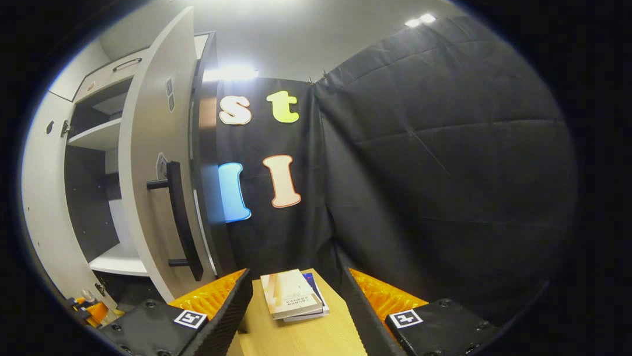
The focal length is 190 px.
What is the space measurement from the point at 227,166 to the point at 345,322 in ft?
3.007

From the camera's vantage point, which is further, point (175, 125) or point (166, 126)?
point (175, 125)

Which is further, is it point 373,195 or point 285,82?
point 285,82

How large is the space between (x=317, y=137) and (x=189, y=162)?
93.9cm

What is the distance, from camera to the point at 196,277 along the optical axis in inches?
5.54

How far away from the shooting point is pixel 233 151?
893mm

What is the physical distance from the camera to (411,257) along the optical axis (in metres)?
0.672

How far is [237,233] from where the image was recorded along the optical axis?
81.7 cm

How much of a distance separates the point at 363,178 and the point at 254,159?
0.579 m

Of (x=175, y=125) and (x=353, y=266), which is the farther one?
(x=353, y=266)

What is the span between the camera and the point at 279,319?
0.493 m

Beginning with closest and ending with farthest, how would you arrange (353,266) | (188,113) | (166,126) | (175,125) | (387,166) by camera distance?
1. (166,126)
2. (175,125)
3. (188,113)
4. (387,166)
5. (353,266)

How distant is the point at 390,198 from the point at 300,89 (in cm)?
102.9

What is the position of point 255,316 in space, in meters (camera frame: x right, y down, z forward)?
(-0.217, 0.602, 0.499)

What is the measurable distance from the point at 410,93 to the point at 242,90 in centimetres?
94.5

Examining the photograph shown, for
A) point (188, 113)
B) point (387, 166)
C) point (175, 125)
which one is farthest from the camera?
point (387, 166)

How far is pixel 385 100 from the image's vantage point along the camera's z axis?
2.360 ft

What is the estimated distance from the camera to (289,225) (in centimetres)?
98.7

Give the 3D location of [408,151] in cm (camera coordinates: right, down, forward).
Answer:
(36.2, -12.1, 66.0)

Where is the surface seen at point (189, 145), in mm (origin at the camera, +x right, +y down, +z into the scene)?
(-253, -82, 309)

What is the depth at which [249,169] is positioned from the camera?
0.927 meters

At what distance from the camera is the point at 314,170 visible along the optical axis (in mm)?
1126

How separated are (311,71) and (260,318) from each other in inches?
72.62
